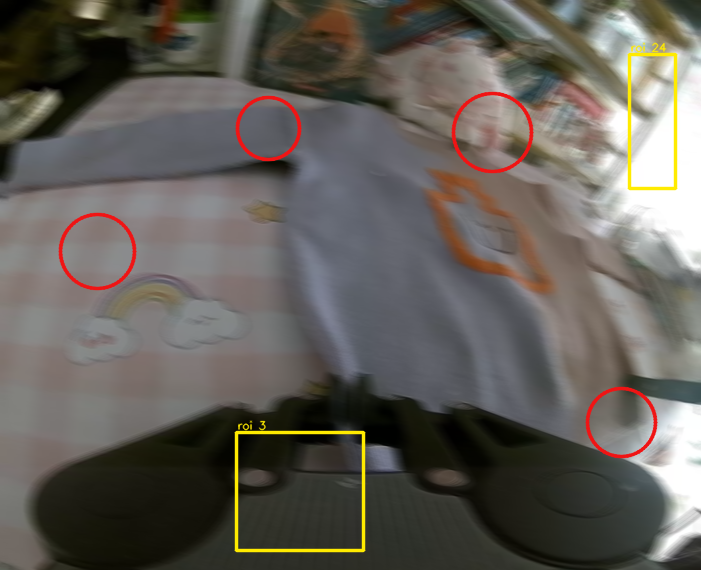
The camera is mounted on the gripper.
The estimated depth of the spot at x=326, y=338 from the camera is 176 millimetres.
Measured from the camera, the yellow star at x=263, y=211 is 233 millimetres away.
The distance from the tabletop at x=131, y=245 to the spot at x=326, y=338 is 143 millimetres.
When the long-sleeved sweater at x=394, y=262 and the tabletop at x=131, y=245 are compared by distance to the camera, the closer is the tabletop.
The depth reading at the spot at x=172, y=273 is 178 millimetres.
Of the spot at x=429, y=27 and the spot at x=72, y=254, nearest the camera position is the spot at x=72, y=254.
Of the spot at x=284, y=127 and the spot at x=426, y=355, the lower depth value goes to the spot at x=426, y=355.
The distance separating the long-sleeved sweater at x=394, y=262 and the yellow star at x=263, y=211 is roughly 104 millimetres.
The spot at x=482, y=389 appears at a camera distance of 188 millimetres.
